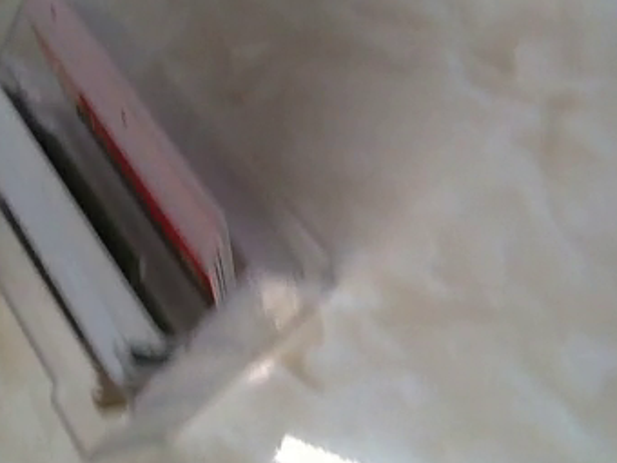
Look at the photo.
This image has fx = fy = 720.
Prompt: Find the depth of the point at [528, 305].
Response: About 192 millimeters from the camera.

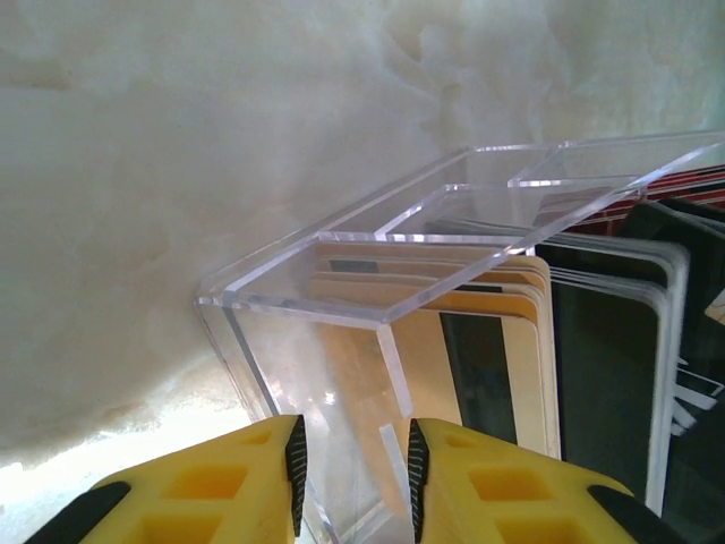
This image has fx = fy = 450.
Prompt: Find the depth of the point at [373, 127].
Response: About 119 millimeters from the camera.

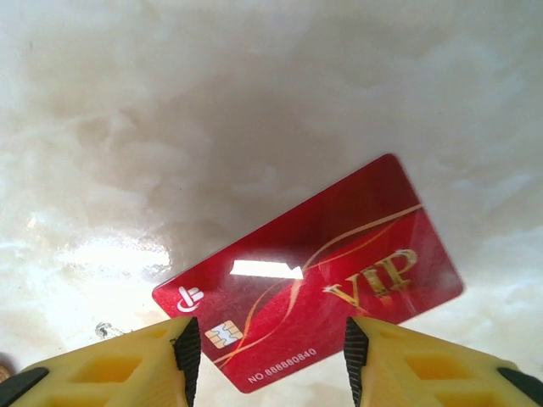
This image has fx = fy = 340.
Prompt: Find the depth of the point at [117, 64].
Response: About 81 millimeters from the camera.

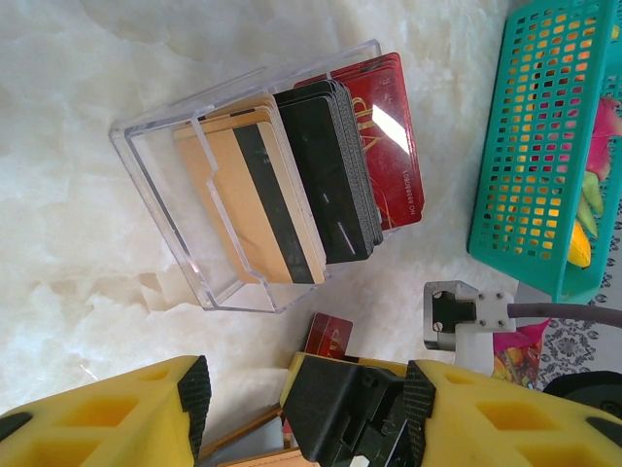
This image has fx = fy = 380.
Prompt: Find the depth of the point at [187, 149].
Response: About 182 millimeters from the camera.

